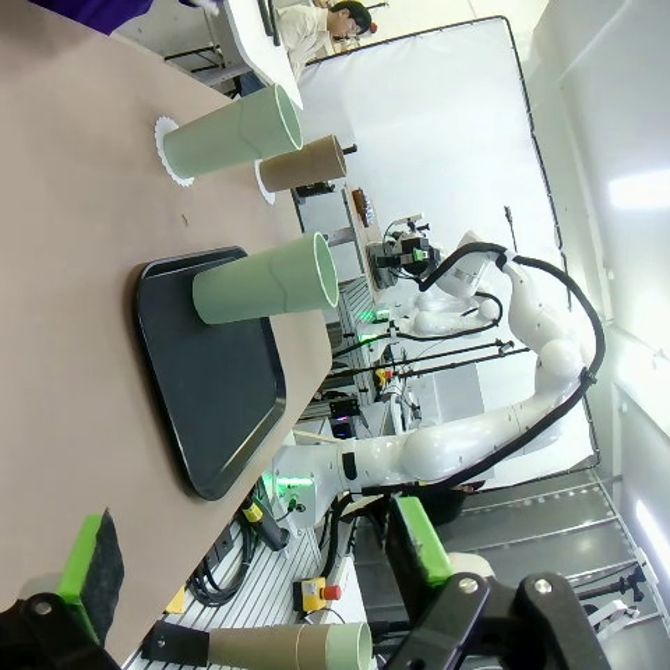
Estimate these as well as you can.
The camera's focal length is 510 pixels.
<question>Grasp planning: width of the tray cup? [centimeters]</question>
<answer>approximately 7.0 centimetres</answer>
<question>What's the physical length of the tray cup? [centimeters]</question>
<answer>approximately 17.0 centimetres</answer>
